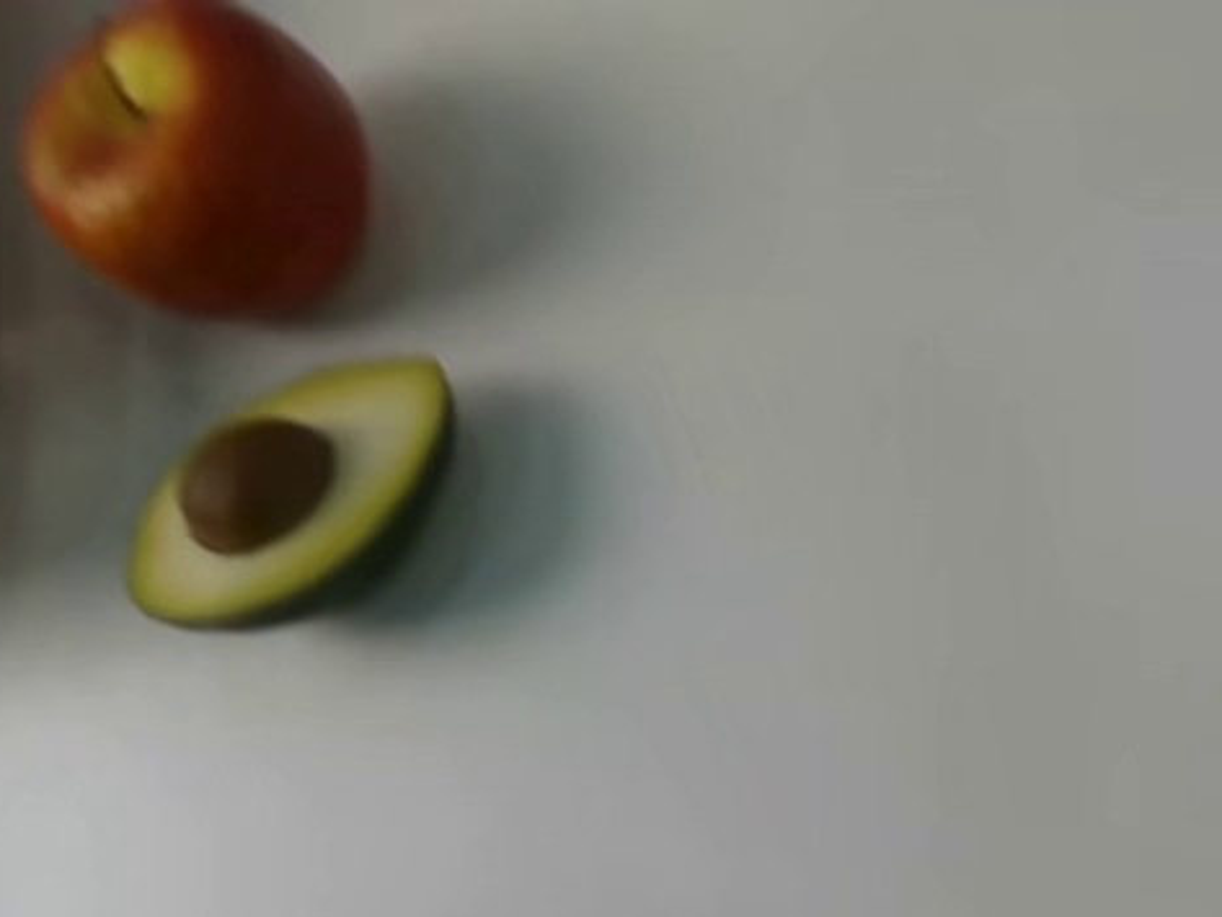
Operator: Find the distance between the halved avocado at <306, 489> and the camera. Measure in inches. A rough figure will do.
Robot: 15 inches
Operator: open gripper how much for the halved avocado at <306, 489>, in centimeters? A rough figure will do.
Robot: 5 centimeters
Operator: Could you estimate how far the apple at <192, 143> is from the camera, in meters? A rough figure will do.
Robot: 0.39 meters
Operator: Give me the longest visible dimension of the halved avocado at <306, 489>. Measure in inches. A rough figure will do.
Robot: 4 inches
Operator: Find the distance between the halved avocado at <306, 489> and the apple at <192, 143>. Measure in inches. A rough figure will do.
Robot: 3 inches
